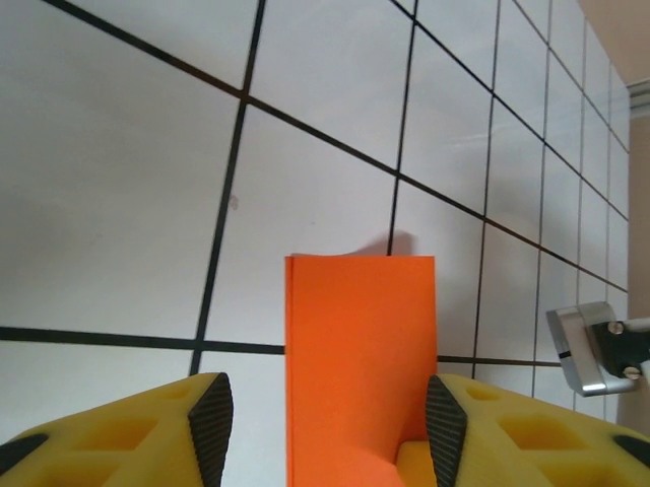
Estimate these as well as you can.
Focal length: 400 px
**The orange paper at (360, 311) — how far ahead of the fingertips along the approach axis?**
9.8 centimeters.

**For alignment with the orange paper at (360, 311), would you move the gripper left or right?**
Right.

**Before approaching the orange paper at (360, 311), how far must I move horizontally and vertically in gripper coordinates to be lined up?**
1.7 centimeters to the right, then 4.8 centimeters down.

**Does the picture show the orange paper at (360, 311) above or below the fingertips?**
Above.

